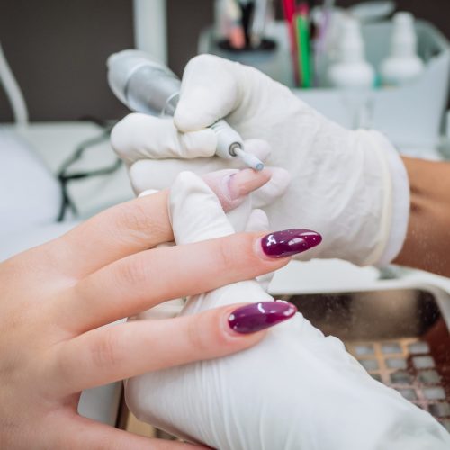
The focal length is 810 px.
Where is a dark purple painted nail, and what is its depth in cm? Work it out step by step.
Position in the image: (260, 316)
Opposite edges: (229, 323), (296, 308)
Span in the image = √((296 - 229)² + (323 - 308)²) = 69 px
Actual span ≈ 2.6 cm
Depth = focal length × actual span / span in the image = 810 × 2.6 / 69 = 30.5 cm
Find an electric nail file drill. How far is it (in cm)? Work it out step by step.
Position in the image: (164, 97)
Opposite edges: (108, 58), (263, 167)
Span in the image = √((263 - 108)² + (167 - 58)²) = 189 px
Actual span ≈ 9.3 cm
Depth = focal length × actual span / span in the image = 810 × 9.3 / 189 = 39.9 cm
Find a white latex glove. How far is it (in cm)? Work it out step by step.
Position in the image: (298, 141)
Opposite edges: (130, 114), (406, 214)
Span in the image = √((406 - 130)² + (214 - 114)²) = 294 px
Actual span ≈ 15.0 cm
Depth = focal length × actual span / span in the image = 810 × 15.0 / 294 = 41.3 cm
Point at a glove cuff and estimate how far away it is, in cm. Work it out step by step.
Position in the image: (391, 202)
Opposite edges: (379, 132), (390, 262)
Span in the image = √((390 - 379)² + (262 - 132)²) = 130 px
Actual span ≈ 7.0 cm
Depth = focal length × actual span / span in the image = 810 × 7.0 / 130 = 43.6 cm
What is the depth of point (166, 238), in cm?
34.5
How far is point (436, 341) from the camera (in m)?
0.363
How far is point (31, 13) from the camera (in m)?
0.627
